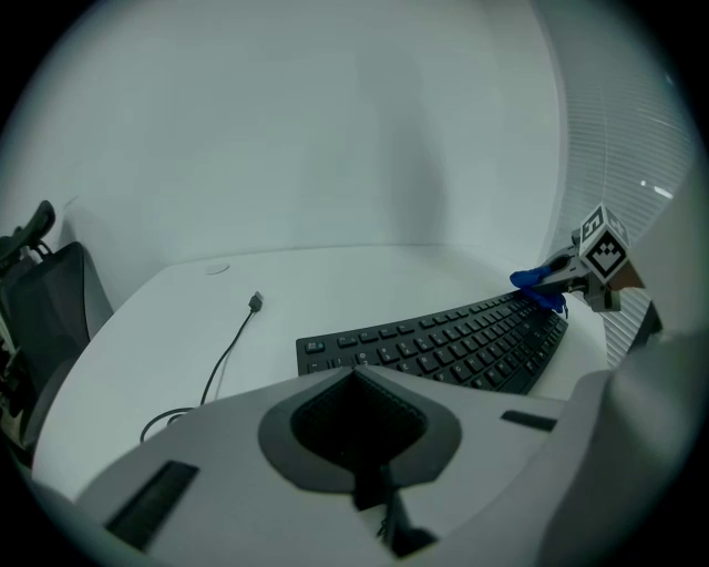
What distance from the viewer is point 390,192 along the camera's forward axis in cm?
44.1

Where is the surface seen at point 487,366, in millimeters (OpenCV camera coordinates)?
(124, 78, 124)

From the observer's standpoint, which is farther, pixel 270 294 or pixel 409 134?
pixel 409 134

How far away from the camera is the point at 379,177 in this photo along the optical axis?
0.41 m

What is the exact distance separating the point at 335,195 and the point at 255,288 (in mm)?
301

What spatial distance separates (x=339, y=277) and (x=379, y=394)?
24.5 centimetres

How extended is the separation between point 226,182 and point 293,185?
0.532 feet

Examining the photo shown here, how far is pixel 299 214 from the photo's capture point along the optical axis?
1.302ft

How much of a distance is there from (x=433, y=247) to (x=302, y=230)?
422mm

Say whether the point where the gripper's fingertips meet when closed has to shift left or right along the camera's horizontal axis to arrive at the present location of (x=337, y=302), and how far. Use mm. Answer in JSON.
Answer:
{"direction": "left", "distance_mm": 35}

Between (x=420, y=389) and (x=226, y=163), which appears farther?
(x=226, y=163)

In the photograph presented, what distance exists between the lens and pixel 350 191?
0.41 metres

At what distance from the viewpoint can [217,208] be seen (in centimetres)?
31.8

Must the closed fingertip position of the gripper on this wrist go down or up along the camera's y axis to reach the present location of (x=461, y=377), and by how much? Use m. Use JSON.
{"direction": "down", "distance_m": 0.025}

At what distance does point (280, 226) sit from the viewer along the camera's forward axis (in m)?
0.40

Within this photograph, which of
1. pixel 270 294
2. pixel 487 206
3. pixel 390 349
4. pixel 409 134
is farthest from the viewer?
pixel 487 206

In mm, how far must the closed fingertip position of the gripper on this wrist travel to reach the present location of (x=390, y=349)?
33

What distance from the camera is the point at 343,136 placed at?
0.33 metres

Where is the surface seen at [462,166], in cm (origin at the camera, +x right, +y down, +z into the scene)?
(37.6, -41.4, 46.1)

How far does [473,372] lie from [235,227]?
1.698 feet

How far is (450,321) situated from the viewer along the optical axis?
178 millimetres

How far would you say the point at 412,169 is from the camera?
0.42m

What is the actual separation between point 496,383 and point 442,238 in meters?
0.57

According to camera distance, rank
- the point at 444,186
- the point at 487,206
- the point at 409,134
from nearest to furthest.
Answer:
the point at 409,134 → the point at 444,186 → the point at 487,206

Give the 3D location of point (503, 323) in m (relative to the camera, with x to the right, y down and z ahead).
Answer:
(0.188, 0.052, 0.170)

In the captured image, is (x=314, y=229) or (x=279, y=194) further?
(x=314, y=229)

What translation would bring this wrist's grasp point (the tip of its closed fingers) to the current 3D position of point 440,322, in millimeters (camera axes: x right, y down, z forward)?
(84, -10, 59)
